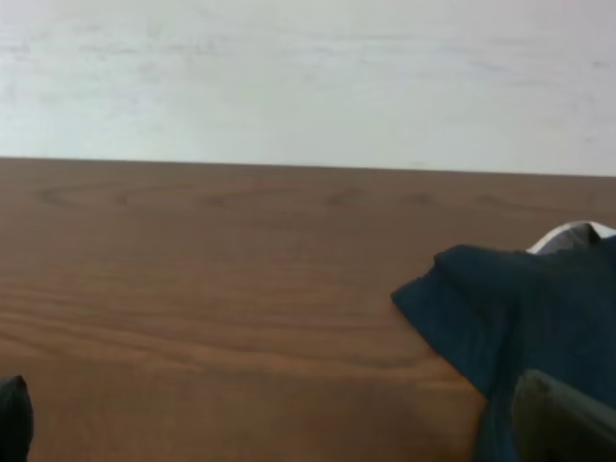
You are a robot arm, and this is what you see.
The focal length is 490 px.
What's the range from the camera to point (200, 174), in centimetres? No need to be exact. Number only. 59
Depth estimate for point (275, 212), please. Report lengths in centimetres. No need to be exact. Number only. 51
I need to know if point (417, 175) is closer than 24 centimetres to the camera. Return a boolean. false
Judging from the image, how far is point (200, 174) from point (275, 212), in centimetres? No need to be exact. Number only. 13
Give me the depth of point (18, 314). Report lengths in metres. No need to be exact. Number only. 0.36
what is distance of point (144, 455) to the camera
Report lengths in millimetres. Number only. 264
